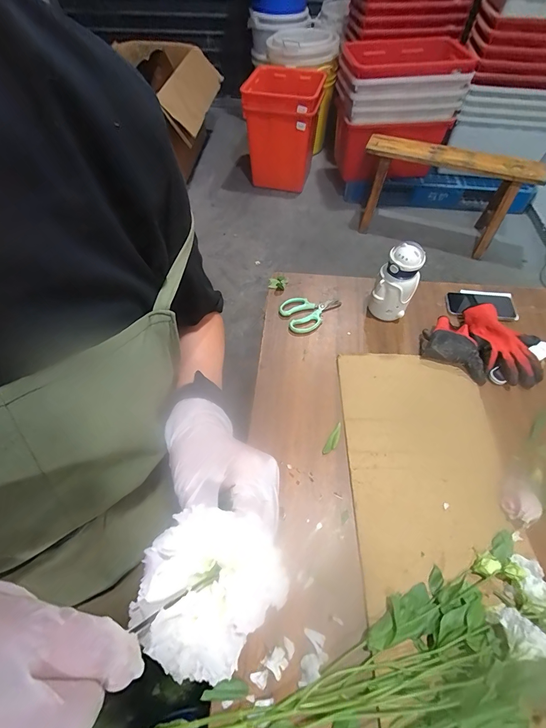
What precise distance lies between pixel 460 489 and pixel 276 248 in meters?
1.658

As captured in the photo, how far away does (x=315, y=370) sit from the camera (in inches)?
28.45

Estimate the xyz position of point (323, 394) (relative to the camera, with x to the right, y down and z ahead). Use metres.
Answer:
(0.106, 0.064, 0.688)

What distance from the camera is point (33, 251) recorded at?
188 millimetres

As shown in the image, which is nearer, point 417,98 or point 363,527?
point 363,527

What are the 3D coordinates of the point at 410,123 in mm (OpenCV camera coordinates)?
(731, -1279, 1735)

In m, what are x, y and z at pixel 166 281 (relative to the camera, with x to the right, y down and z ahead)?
(-0.091, -0.071, 0.278)

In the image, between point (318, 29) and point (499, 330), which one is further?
point (318, 29)

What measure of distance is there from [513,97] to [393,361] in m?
1.527

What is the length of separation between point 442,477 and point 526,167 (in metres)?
1.549

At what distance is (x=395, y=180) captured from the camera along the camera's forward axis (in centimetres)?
190.8

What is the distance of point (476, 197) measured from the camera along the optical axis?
185.3cm

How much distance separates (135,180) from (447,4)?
2116 mm

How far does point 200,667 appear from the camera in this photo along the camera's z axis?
0.165 metres

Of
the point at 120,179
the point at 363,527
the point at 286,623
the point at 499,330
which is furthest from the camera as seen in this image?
the point at 499,330

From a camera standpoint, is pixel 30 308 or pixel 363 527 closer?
pixel 30 308

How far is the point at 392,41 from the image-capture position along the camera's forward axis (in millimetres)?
1666

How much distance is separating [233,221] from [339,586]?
2089 millimetres

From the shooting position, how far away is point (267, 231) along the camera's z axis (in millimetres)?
2139

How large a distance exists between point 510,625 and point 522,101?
1.901 metres

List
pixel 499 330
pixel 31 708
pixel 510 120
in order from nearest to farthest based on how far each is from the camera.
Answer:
pixel 31 708 < pixel 499 330 < pixel 510 120

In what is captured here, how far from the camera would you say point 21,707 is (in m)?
0.107

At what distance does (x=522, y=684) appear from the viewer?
0.382 metres
